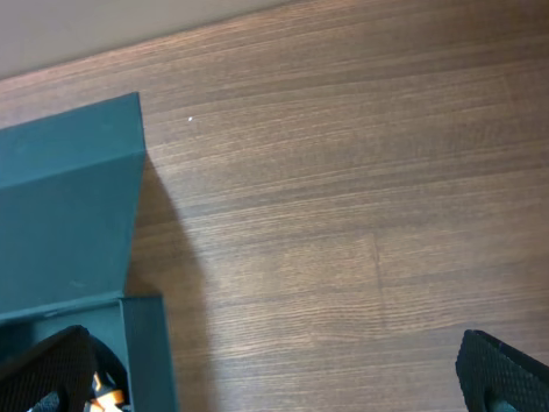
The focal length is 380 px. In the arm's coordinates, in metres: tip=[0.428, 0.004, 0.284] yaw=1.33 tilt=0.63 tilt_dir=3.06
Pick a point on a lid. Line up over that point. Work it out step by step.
Lid: pixel (45, 257)
Spot straight below the gripper: (311, 299)
Error right in the picture ≈ -0.263 m
Error up in the picture ≈ 0.037 m
Picture right, in the arm's axes = (cos(yaw), sin(yaw)) = (cos(1.33), sin(1.33)) = (0.238, 0.971)
Picture up, in the arm's axes = (-sin(yaw), cos(yaw)) = (-0.971, 0.238)
Move = error right * picture right + error up * picture up = -0.263 * (0.238, 0.971) + 0.037 * (-0.971, 0.238) = (-0.099, -0.247) m
New position = tip + move = (0.428, 0.004) + (-0.099, -0.247) = (0.329, -0.243) m
Length of the move = sqrt((-0.099)^2 + (-0.247)^2) = 0.266 m
Lined up to begin with (within 0.02 m)? 0.266 >= 0.02, so no
